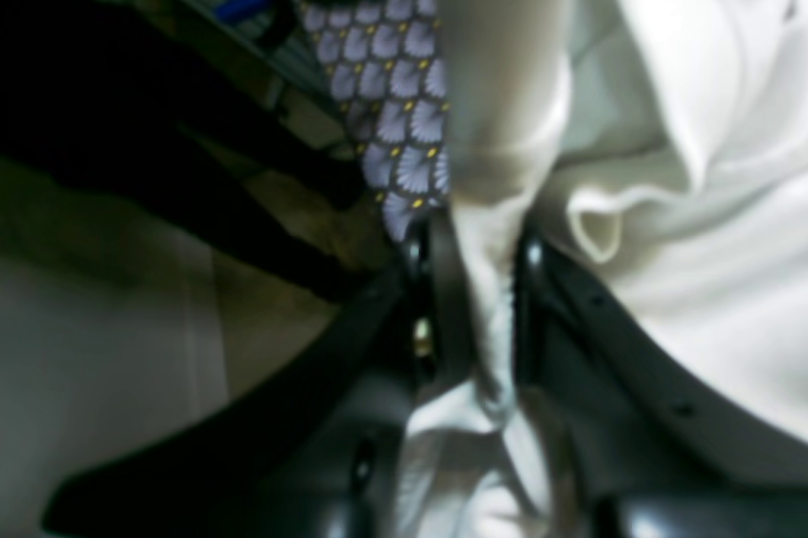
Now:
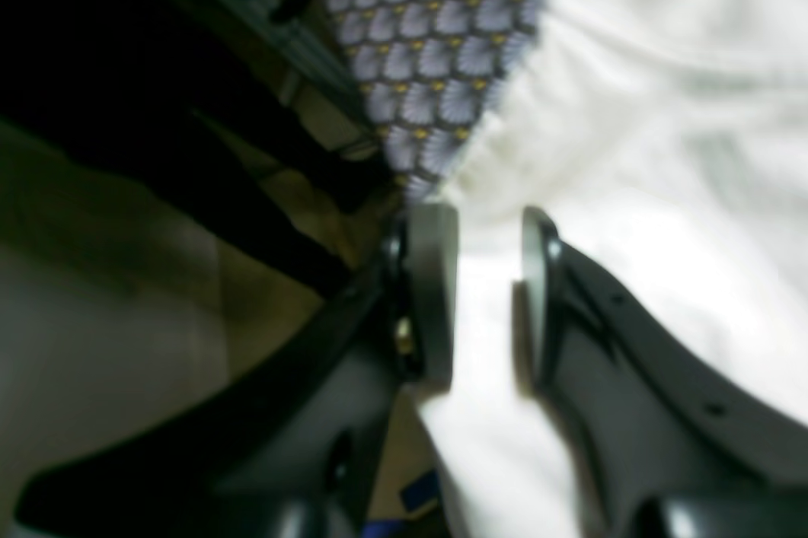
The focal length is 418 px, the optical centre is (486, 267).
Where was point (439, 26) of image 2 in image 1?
[407, 48]
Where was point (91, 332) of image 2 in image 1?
[88, 339]
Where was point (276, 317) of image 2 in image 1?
[273, 314]
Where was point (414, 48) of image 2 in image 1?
[385, 68]
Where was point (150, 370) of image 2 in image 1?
[151, 372]
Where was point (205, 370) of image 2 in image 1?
[206, 370]
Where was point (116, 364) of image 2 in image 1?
[116, 369]
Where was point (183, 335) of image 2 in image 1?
[181, 335]
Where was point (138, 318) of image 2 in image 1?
[134, 322]
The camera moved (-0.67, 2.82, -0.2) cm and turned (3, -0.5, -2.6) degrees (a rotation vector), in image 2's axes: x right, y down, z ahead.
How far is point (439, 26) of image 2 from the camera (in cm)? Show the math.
Same point in image 1: (407, 48)
Lens distortion: small
With the camera's turn undone = (407, 48) rotated by (-3, 0.5, 2.6) degrees = (422, 72)
Parallax in y = 72 - 26 = 46 px
Pixels from centre = 72 - 267 = -195 px
Depth = (focal length · move down - pixels from centre · move ahead) / parallax = (418 · 2.82 - (-195) · (-0.2)) / 46 = (1178.76 - 39) / 46 = 1139.76 / 46 = 24.8 cm
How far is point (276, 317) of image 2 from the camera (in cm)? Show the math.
Same point in image 1: (273, 314)
Lens distortion: small
With the camera's turn undone = (273, 314) rotated by (-3, 0.5, 2.6) degrees = (274, 326)
Parallax in y = 326 - 317 = 9 px, too small to triangulate
Estimated depth ≈ 137.0 cm
